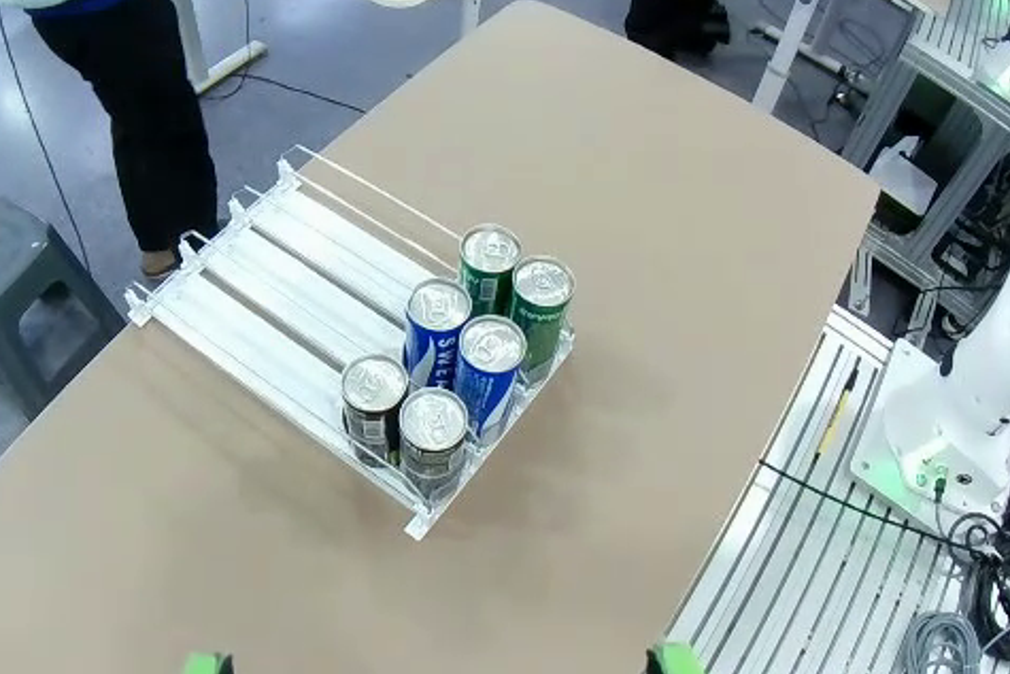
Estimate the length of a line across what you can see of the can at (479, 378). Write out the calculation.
Actual size ≈ 4.5 cm
Edges: (459, 374), (515, 386)
Apparent size = √((515 − 459)² + (386 − 374)²) = 57 px
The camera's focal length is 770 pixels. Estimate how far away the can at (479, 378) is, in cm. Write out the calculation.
Distance from the camera = focal length × actual size ÷ apparent size = 770 × 4.5 ÷ 57 = 60.8 cm
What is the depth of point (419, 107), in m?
0.895
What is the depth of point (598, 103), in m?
0.922
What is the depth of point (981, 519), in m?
0.804
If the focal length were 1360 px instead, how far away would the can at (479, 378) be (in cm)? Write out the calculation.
Distance from the camera = focal length × actual size ÷ apparent size = 1360 × 4.5 ÷ 57 = 107.4 cm
